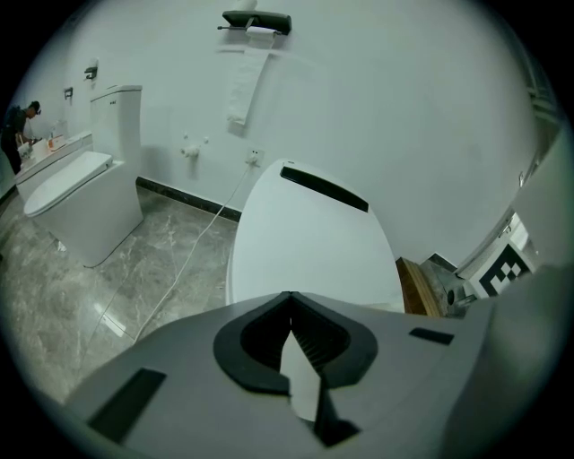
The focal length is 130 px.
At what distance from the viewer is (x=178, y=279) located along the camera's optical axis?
48.7 centimetres

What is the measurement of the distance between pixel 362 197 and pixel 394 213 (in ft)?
1.606

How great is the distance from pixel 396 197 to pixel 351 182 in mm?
302

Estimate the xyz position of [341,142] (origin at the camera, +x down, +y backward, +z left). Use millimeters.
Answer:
(-384, -522, -237)

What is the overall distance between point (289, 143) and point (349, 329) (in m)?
0.663

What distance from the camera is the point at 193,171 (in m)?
0.670

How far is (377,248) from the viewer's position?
29.7 centimetres

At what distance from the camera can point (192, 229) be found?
2.291 ft

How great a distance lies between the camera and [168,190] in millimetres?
757

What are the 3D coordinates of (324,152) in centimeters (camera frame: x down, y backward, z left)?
(-34.9, -56.0, -16.5)

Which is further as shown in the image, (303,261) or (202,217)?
(202,217)

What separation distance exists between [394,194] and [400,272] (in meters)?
0.688

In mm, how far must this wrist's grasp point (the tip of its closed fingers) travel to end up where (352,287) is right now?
146

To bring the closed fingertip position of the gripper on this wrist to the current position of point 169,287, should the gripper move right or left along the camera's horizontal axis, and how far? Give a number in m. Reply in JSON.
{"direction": "left", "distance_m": 0.520}

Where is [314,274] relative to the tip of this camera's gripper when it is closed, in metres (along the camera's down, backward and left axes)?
(0.017, -0.089, -0.032)

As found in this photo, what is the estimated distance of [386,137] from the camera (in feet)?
1.531

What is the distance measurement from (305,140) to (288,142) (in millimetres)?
77

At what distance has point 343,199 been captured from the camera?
1.221 ft

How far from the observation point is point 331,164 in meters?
0.590

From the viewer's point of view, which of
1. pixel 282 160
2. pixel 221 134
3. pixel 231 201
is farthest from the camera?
pixel 231 201

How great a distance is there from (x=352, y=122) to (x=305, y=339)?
27.95 inches

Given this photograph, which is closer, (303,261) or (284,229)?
(303,261)

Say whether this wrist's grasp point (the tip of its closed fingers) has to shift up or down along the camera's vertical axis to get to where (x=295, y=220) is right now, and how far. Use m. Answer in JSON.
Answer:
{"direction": "up", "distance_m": 0.069}

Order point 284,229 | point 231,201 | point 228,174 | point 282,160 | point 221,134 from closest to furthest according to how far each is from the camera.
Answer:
point 284,229, point 282,160, point 221,134, point 228,174, point 231,201

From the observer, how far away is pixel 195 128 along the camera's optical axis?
518mm

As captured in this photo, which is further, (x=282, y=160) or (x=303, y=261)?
(x=282, y=160)

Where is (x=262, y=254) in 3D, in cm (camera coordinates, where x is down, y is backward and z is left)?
(3.7, -19.5, 3.8)
